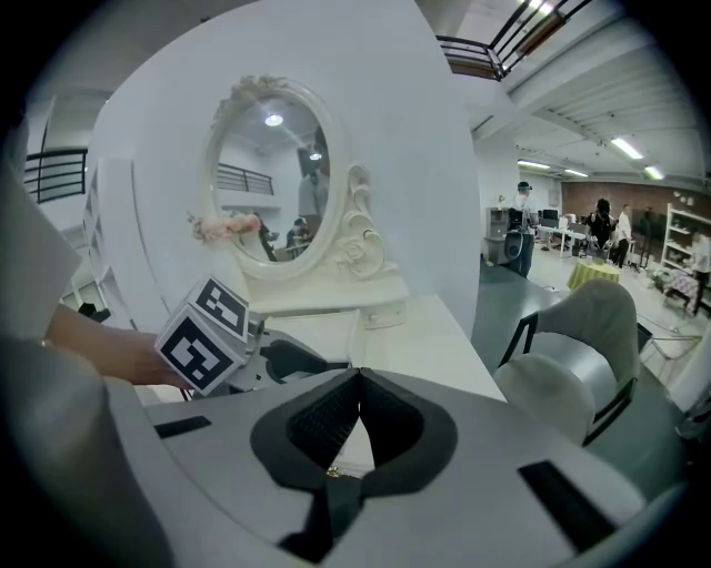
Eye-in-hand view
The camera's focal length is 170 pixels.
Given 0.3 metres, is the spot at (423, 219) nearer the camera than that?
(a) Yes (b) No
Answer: (b)
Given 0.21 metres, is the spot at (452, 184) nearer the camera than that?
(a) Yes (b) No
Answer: (b)
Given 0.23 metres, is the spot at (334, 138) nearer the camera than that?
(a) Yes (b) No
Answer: (b)
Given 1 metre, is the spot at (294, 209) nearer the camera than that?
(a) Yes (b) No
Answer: (a)
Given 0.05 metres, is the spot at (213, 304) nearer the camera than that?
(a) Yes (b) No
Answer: (b)
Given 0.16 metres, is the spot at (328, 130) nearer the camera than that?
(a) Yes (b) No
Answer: (b)
